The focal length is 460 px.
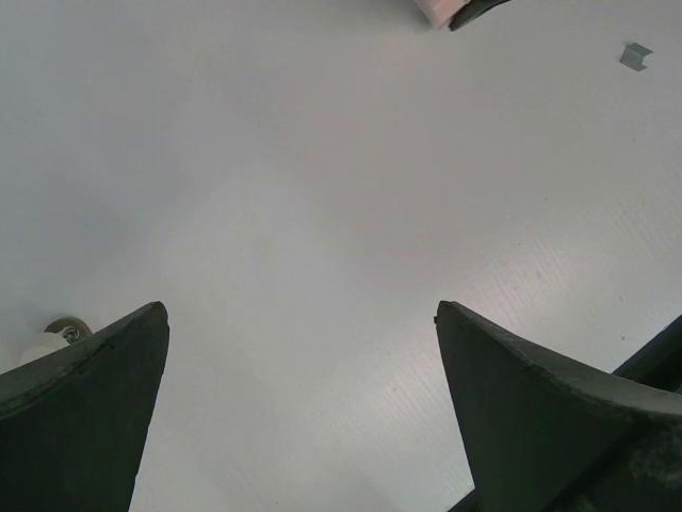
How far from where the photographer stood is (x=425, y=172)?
0.319 m

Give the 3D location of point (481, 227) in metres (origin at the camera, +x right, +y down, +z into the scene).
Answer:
(0.097, -0.020, 0.328)

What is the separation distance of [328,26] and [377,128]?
75 millimetres

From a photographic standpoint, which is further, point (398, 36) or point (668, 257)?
point (668, 257)

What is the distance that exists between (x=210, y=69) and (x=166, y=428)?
0.760 ft

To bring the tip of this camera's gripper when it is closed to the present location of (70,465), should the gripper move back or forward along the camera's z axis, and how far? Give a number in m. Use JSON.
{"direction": "back", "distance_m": 0.065}

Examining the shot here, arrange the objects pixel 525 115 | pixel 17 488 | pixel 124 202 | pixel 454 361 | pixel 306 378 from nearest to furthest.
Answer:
1. pixel 17 488
2. pixel 454 361
3. pixel 124 202
4. pixel 306 378
5. pixel 525 115

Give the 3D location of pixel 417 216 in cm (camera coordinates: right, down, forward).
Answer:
(5.1, -2.7, 31.9)

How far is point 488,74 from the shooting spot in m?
0.328

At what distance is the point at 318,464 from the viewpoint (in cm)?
30.7

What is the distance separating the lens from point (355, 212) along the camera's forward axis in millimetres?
310

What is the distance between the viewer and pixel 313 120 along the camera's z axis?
30.4 cm

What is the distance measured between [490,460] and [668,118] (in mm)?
355

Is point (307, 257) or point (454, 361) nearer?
point (454, 361)

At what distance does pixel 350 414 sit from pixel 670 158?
0.303m

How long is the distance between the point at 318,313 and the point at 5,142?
0.221 metres

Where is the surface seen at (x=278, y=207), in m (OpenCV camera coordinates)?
(-0.041, -0.032, 0.299)

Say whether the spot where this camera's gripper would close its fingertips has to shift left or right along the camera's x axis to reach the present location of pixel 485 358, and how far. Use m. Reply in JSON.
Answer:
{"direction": "right", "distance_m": 0.047}

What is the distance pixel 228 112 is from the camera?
293mm

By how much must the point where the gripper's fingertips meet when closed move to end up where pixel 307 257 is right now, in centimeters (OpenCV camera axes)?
(-1.0, -1.8, 15.5)

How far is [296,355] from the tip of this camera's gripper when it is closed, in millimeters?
162

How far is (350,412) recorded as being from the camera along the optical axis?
31.1 centimetres

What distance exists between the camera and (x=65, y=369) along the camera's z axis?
0.281 feet

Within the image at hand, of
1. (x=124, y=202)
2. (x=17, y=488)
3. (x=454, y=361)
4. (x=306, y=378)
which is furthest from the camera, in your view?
(x=306, y=378)

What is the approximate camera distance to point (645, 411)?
0.065 meters

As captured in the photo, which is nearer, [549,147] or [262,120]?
[262,120]
